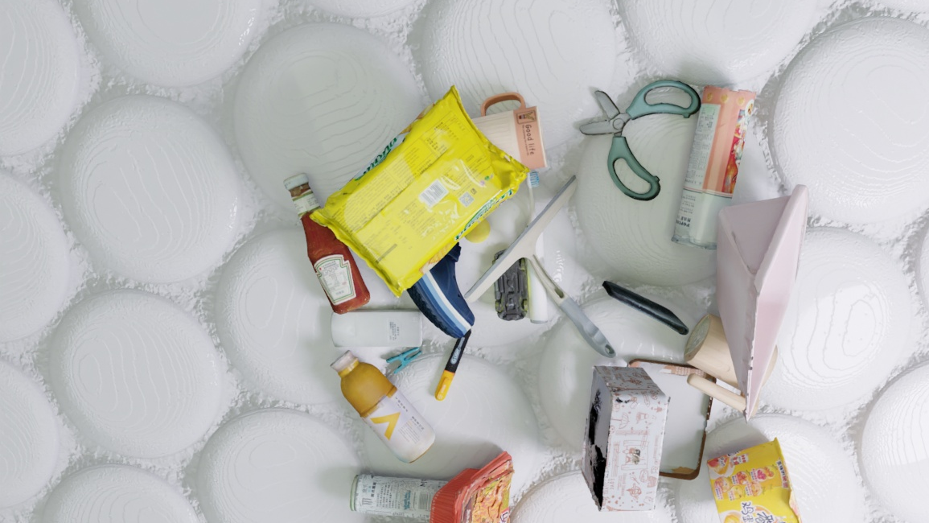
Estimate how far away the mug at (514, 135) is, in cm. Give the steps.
Edge pixels: (473, 118), (544, 168)
Physical span ≈ 11.9 cm
Span in the image = √((544 - 473)² + (168 - 118)²) = 87 px
Focal length ≈ 740 px
Distance = focal length × physical span / span in the image = 740 × 11.9 / 87 = 101.2 cm
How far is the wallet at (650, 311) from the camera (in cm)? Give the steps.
Edge pixels: (602, 282), (688, 329)
Physical span ≈ 13.8 cm
Span in the image = √((688 - 602)² + (329 - 282)²) = 98 px
Distance = focal length × physical span / span in the image = 740 × 13.8 / 98 = 104.2 cm
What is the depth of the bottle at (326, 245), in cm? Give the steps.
Edge pixels: (292, 176), (355, 309)
Physical span ≈ 21.1 cm
Span in the image = √((355 - 292)² + (309 - 176)²) = 147 px
Distance = focal length × physical span / span in the image = 740 × 21.1 / 147 = 106.2 cm
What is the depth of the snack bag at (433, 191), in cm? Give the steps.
Edge pixels: (355, 254), (485, 137)
Physical span ≈ 22.2 cm
Span in the image = √((485 - 355)² + (254 - 137)²) = 175 px
Distance = focal length × physical span / span in the image = 740 × 22.2 / 175 = 93.9 cm
